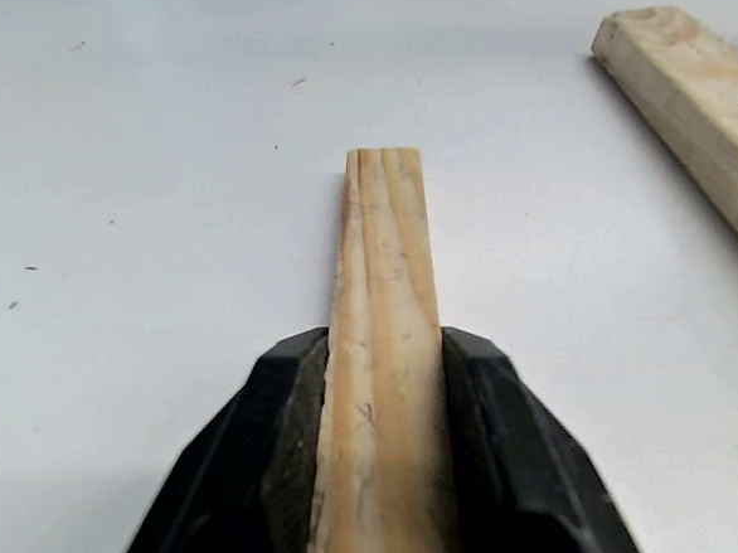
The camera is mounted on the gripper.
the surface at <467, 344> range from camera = 0.082 m
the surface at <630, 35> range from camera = 0.175 m
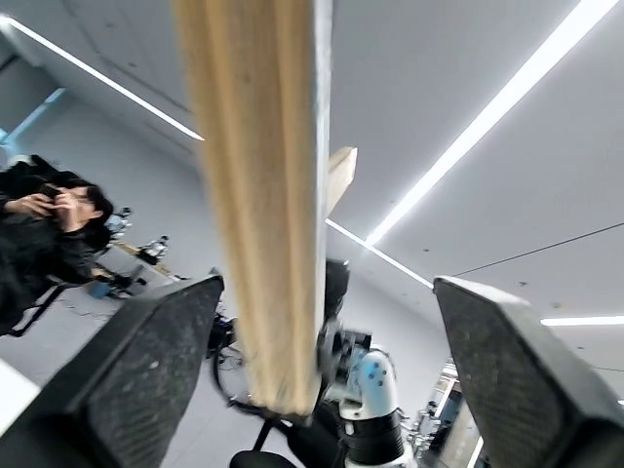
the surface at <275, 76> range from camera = 0.097 m
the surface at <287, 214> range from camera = 0.126 m
